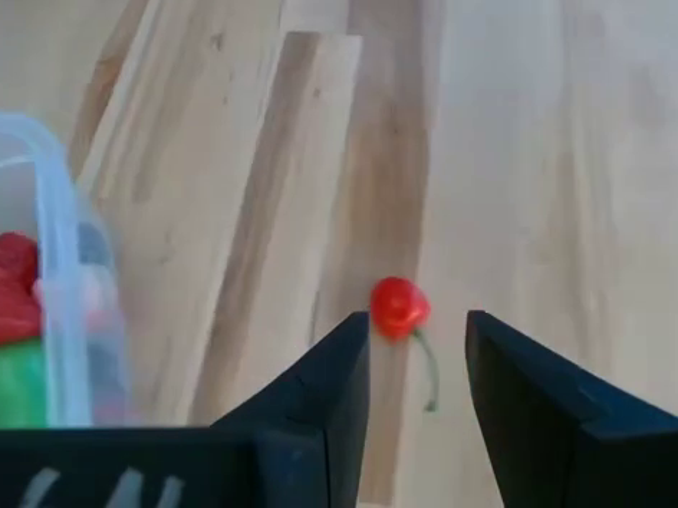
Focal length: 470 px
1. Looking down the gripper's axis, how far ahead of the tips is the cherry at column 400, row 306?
6.9 cm
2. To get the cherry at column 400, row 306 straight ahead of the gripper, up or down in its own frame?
Down
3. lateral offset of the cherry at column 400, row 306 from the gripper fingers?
Left: 0.1 cm
